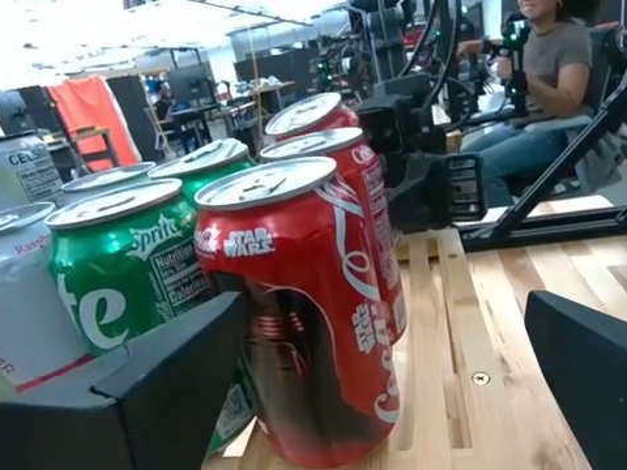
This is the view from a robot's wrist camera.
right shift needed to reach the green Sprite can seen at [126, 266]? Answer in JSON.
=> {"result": false}
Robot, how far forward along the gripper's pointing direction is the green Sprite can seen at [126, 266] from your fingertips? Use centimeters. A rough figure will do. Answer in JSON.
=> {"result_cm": 4}
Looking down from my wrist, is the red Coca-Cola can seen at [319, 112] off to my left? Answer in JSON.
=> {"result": true}
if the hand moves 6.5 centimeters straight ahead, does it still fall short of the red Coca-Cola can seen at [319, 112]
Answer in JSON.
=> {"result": true}
